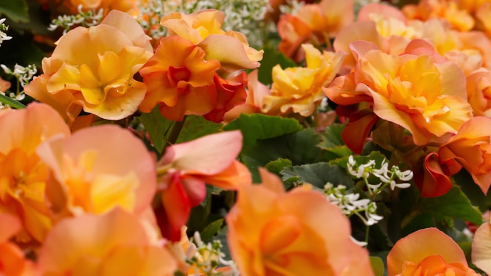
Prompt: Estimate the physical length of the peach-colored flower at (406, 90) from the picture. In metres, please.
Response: Roughly 0.076 m

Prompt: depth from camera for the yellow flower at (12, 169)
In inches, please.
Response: Roughly 16.1 in

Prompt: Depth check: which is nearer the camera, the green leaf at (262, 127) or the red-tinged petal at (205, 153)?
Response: The red-tinged petal

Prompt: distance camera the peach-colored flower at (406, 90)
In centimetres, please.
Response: Roughly 52.2 cm

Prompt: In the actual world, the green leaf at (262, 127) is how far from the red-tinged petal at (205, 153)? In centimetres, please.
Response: Roughly 15.8 cm

